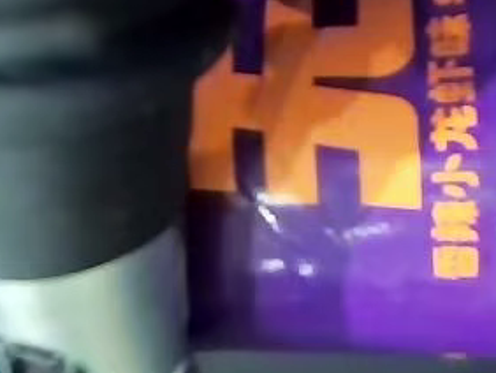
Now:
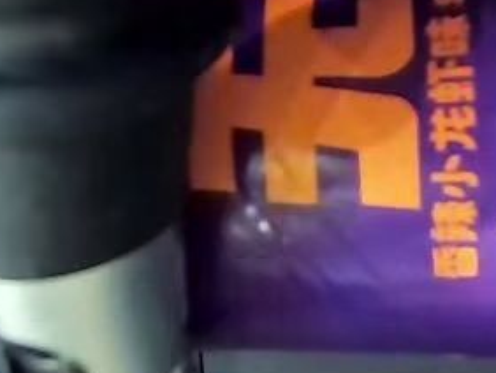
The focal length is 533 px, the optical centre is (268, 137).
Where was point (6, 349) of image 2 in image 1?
on the gripper
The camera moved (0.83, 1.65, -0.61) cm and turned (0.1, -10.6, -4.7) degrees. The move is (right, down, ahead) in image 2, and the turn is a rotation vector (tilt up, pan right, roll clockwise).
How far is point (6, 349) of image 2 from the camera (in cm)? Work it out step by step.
Match in image 1: it moves with the camera, so can't triangulate
Estimated depth ~ 7.5 cm
